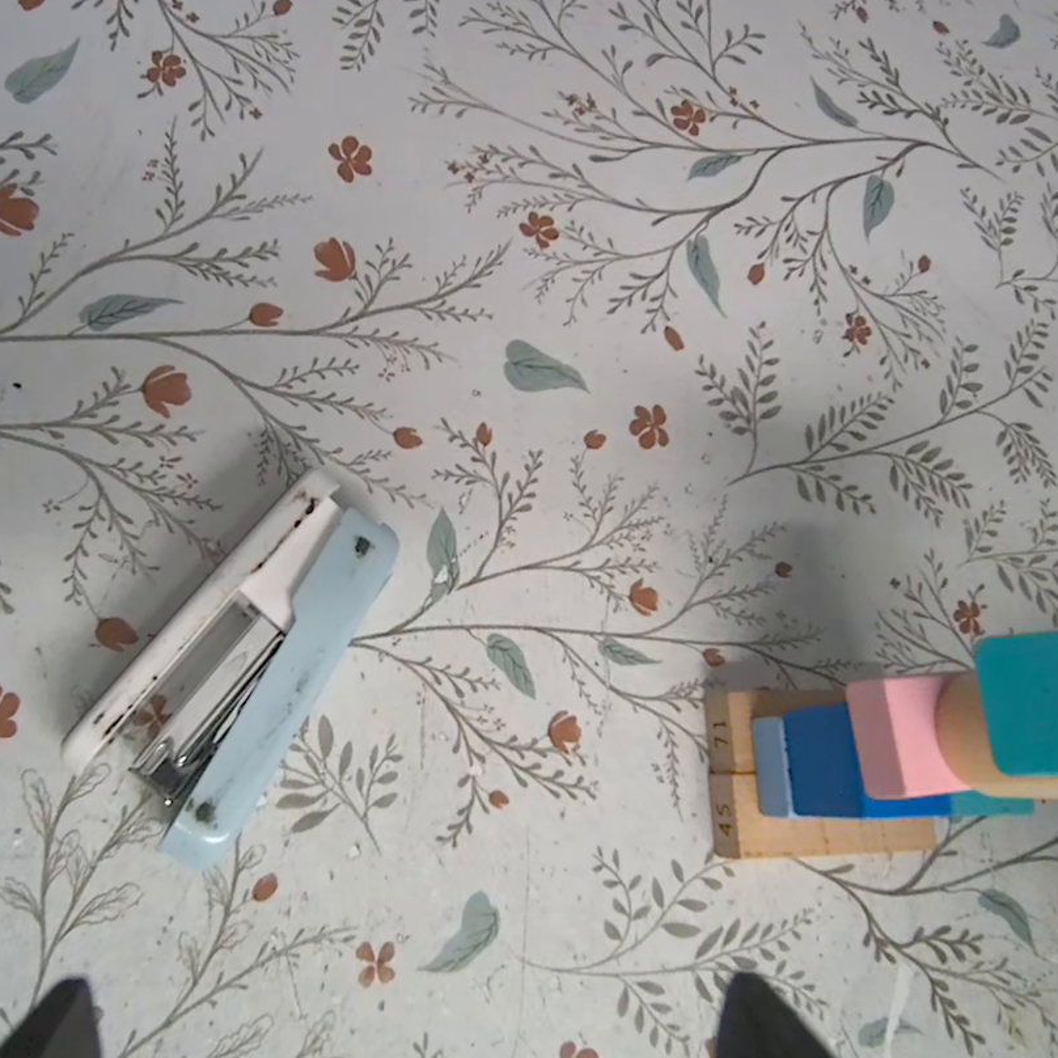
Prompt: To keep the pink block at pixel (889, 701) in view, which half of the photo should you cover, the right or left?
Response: Left.

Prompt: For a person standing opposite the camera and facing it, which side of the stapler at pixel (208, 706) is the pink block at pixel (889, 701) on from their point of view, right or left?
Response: Left.

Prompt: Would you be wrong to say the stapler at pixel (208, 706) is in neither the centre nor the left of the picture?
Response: Yes.

